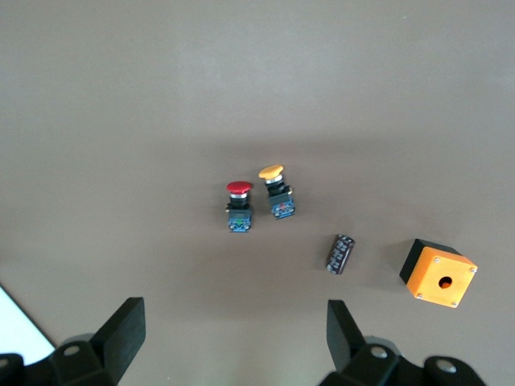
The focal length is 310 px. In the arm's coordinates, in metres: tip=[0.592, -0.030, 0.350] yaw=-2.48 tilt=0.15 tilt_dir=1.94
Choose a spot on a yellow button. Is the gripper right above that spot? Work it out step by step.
Yellow button: at (269, 173)
Where the gripper would land: (259, 176)
Offset right in the image ≈ 0.016 m
Offset up in the image ≈ 0.011 m
Image right, in the arm's axes = (cos(yaw), sin(yaw)) = (cos(-2.48), sin(-2.48)) = (-0.789, -0.614)
Image up, in the arm's axes = (-sin(yaw), cos(yaw)) = (0.614, -0.789)
Move = offset right × image right + offset up × image up = 0.016 × (-0.789, -0.614) + 0.011 × (0.614, -0.789) = (-0.006, -0.019) m
New position = tip + move = (0.592, -0.030) + (-0.006, -0.019) = (0.586, -0.049) m
Length of the move = √((-0.006)² + (-0.019)²) = 0.01992 m
Lined up (within 0.02 m)? 0.01992 < 0.02, so yes
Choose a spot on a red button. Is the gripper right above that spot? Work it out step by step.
Red button: at (238, 186)
Where the gripper would land: (259, 176)
Offset right in the image ≈ -0.031 m
Offset up in the image ≈ -0.012 m
Image right, in the arm's axes = (cos(yaw), sin(yaw)) = (cos(-2.48), sin(-2.48)) = (-0.789, -0.614)
Image up, in the arm's axes = (-sin(yaw), cos(yaw)) = (0.614, -0.789)
Move = offset right × image right + offset up × image up = -0.031 × (-0.789, -0.614) + (-0.012) × (0.614, -0.789) = (0.017, 0.029) m
New position = tip + move = (0.592, -0.030) + (0.017, 0.029) = (0.609, -0.001) m
Length of the move = √(0.017² + 0.029²) = 0.034 m
Lined up (within 0.02 m)? 0.034 ≥ 0.02, so no
